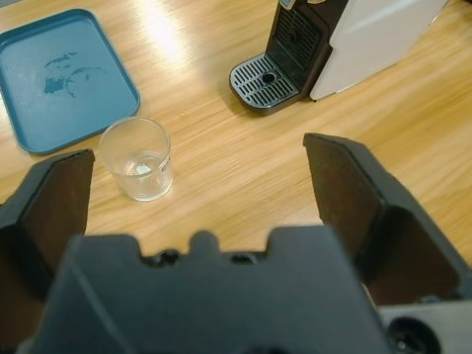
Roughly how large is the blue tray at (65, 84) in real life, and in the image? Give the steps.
Actual size ≈ 17.2 cm
Opposite edges: (4, 101), (116, 56)
Size in pixels = √((116 - 4)² + (101 - 56)²) = 121 px
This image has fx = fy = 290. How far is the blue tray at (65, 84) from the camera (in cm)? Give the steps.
Depth = focal length × actual size / size in pixels = 290 × 17.2 / 121 = 41.2 cm
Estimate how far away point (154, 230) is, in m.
0.346
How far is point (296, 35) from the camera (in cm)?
35.1
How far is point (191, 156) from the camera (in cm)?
38.7
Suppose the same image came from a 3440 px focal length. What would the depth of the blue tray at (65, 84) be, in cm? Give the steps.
Depth = focal length × actual size / size in pixels = 3440 × 17.2 / 121 = 489.0 cm
